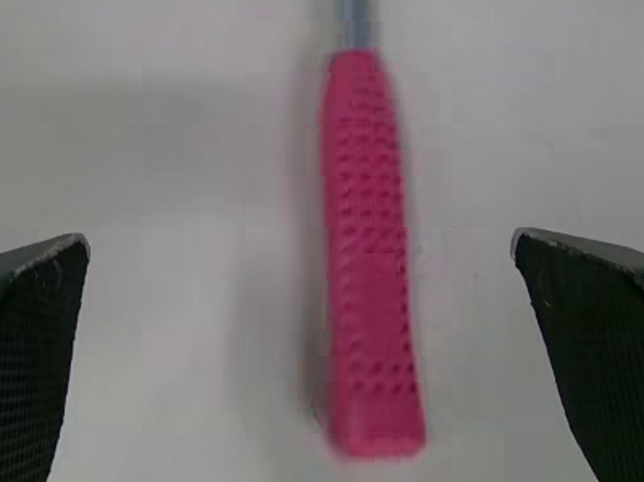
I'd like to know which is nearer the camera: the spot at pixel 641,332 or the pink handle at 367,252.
the spot at pixel 641,332
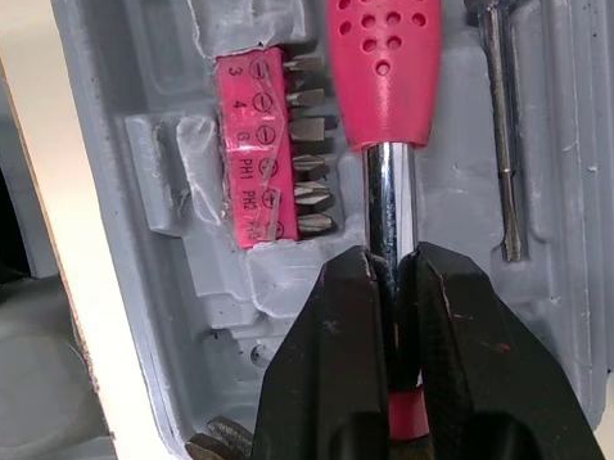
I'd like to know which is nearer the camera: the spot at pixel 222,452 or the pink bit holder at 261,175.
the spot at pixel 222,452
